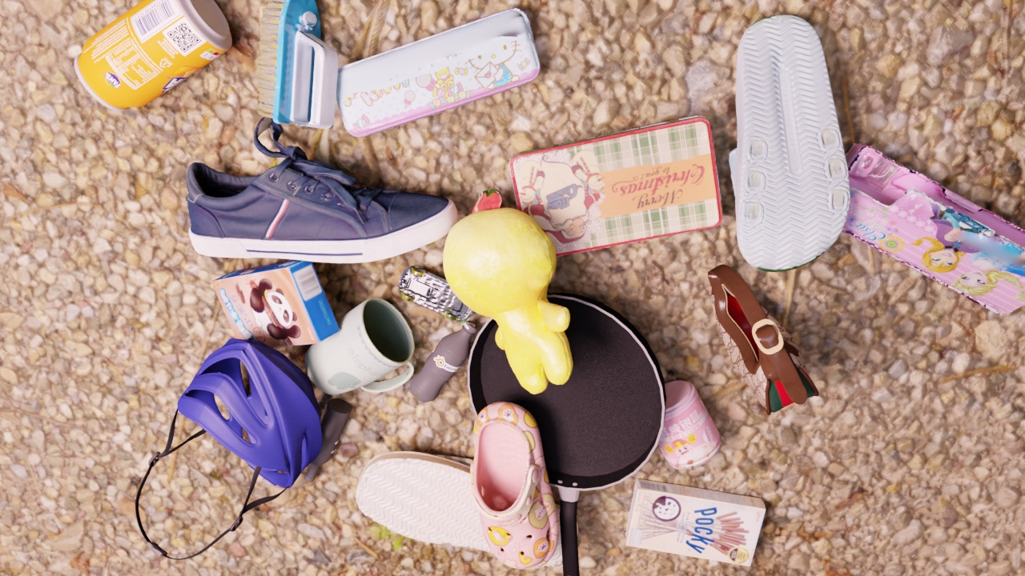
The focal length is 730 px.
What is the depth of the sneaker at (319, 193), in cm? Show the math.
Edges: (186, 198), (456, 211)
Real size across the line of sight ≈ 28.1 cm
Apparent size = √((456 - 186)² + (211 - 198)²) = 270 px
Depth = focal length × real size / apparent size = 730 × 28.1 / 270 = 76.0 cm
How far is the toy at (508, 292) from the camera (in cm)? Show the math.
Edges: (456, 221), (570, 377)
Real size across the line of sight ≈ 19.3 cm
Apparent size = √((570 - 456)² + (377 - 221)²) = 193 px
Depth = focal length × real size / apparent size = 730 × 19.3 / 193 = 73.0 cm
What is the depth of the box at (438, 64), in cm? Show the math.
Edges: (339, 107), (533, 41)
Real size across the line of sight ≈ 20.9 cm
Apparent size = √((533 - 339)² + (107 - 41)²) = 205 px
Depth = focal length × real size / apparent size = 730 × 20.9 / 205 = 74.4 cm
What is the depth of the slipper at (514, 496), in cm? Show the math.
Edges: (491, 403), (531, 569)
Real size across the line of sight ≈ 18.7 cm
Apparent size = √((531 - 491)² + (569 - 403)²) = 171 px
Depth = focal length × real size / apparent size = 730 × 18.7 / 171 = 79.8 cm
